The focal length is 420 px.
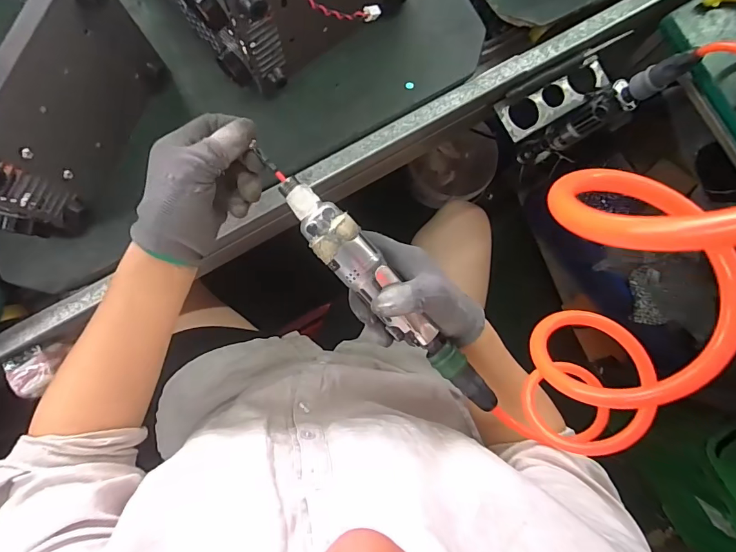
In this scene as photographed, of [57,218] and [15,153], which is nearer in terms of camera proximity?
[15,153]

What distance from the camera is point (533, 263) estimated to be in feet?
3.968

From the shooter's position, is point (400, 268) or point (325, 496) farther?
point (400, 268)

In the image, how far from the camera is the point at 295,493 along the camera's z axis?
0.299 metres

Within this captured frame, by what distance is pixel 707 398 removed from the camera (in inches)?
38.64

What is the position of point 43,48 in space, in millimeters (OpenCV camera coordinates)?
(-249, -175, 325)

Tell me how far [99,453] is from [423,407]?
31.3cm

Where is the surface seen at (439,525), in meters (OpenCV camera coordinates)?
(0.047, 0.162, 0.271)

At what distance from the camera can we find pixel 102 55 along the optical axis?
37.2 cm

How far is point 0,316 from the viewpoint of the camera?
450 mm

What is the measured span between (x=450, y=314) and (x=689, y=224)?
0.843 ft

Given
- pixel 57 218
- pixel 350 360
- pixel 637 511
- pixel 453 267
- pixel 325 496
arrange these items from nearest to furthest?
pixel 325 496 → pixel 57 218 → pixel 350 360 → pixel 453 267 → pixel 637 511

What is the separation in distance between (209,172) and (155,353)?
0.568ft

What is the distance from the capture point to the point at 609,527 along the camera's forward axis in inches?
11.31

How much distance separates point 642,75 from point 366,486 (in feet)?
1.650

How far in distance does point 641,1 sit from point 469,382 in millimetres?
495

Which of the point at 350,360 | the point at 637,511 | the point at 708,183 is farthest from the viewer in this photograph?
the point at 637,511

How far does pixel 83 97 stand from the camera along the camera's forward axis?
1.235ft

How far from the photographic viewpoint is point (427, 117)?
0.474 m

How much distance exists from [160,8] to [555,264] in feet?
3.411

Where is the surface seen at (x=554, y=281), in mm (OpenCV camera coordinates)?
(519, 16, 1162)

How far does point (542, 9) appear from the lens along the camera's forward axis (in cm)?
48.3

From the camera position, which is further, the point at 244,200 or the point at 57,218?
the point at 57,218
